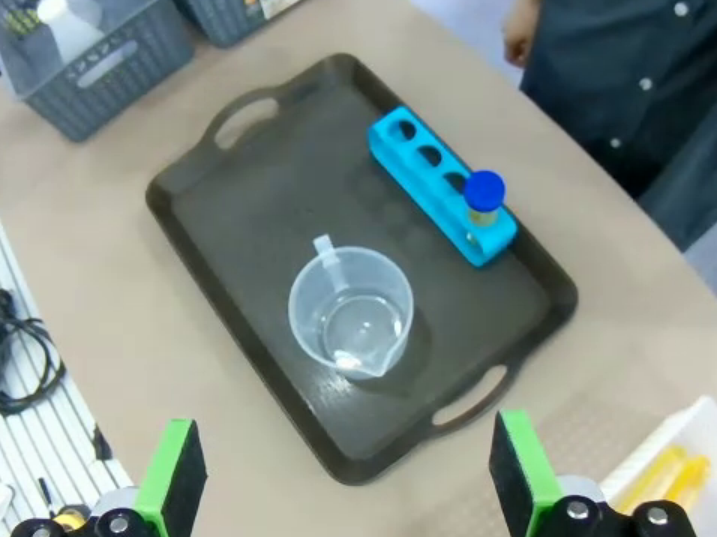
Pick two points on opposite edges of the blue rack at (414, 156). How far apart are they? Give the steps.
Real size ≈ 17.4 cm
Opposite edges: (381, 120), (502, 251)
Size in the image = √((502 - 381)² + (251 - 120)²) = 178 px
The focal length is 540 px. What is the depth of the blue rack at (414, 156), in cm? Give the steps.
Distance = focal length × real size / size in the image = 540 × 17.4 / 178 = 52.8 cm
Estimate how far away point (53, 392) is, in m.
0.686
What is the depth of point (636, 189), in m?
0.638
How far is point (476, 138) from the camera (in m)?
0.575
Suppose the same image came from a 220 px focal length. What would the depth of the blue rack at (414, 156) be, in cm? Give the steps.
Distance = focal length × real size / size in the image = 220 × 17.4 / 178 = 21.5 cm
